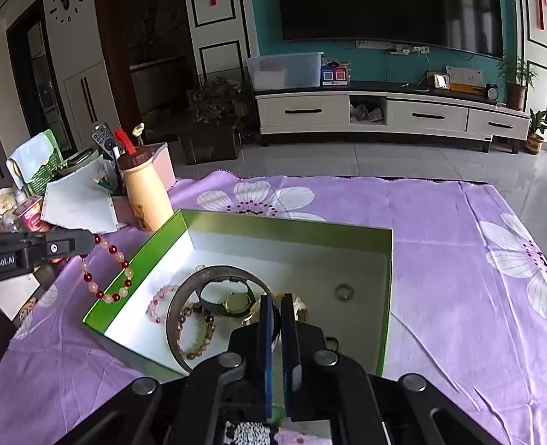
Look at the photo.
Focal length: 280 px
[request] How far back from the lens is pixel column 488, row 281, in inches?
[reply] The camera is 11.3 in from pixel column 488, row 281.
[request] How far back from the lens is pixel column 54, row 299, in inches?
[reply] The camera is 13.8 in from pixel column 54, row 299.
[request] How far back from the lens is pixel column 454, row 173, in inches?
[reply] The camera is 55.6 in from pixel column 454, row 173.
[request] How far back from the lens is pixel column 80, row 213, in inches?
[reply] The camera is 17.1 in from pixel column 80, row 213.
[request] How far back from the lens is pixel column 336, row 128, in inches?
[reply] The camera is 69.8 in from pixel column 336, row 128.
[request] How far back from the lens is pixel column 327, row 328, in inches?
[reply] The camera is 11.0 in from pixel column 327, row 328.
